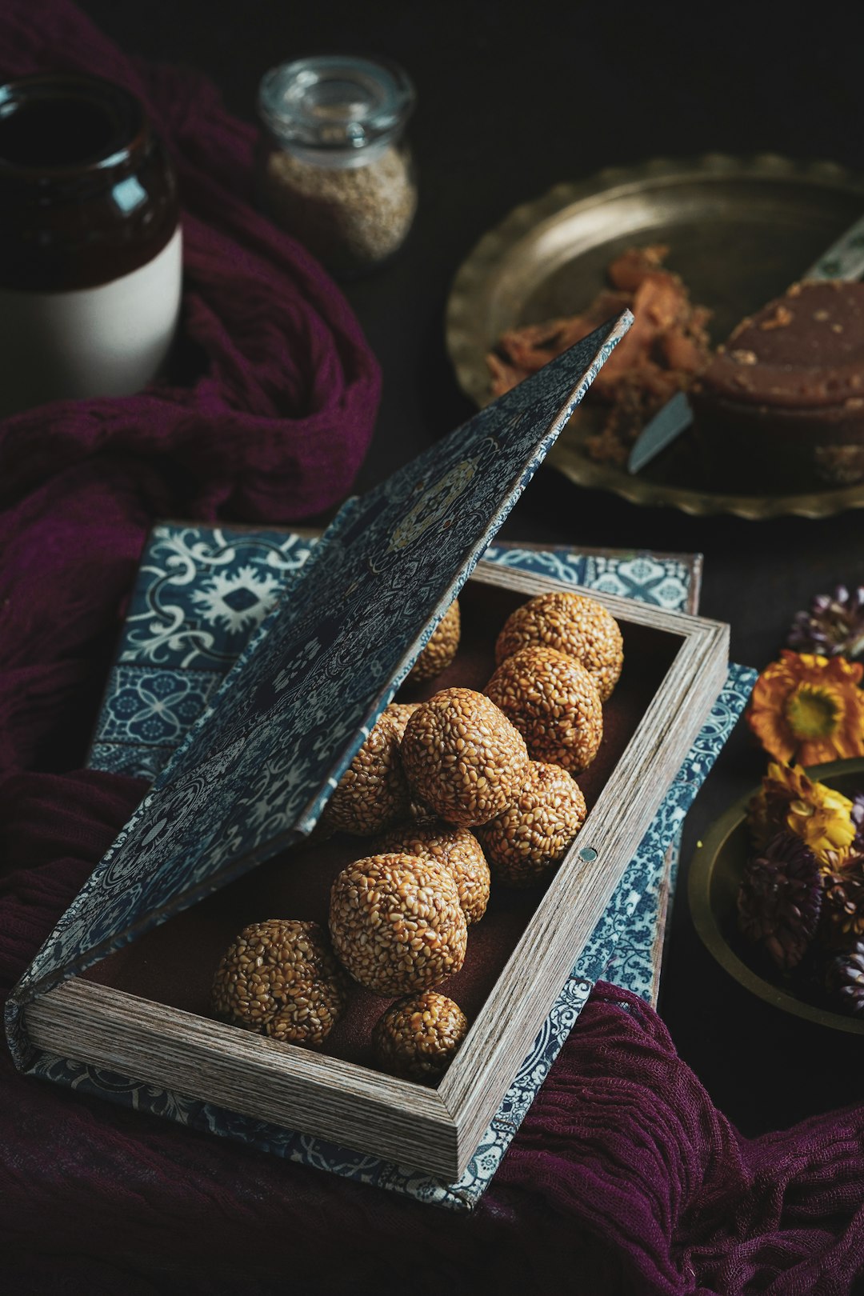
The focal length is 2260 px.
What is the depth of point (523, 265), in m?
0.962
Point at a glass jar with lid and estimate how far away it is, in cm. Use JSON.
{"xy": [338, 158], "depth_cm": 92.0}
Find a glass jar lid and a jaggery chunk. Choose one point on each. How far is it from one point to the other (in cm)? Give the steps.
Glass jar lid: at (336, 106), depth: about 93.6 cm
Jaggery chunk: at (631, 361), depth: about 90.1 cm
Difference in the image plane: about 16.2 cm
Depth difference = 93.6 - 90.1 = 3.5 cm
Straight-line distance = sqrt(difference in the image plane^2 + depth difference^2) = sqrt(16.2^2 + 3.5^2) = 16.6 cm
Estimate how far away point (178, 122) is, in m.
0.960
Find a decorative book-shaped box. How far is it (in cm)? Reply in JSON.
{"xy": [294, 775], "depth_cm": 58.7}
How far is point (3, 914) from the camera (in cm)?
67.8
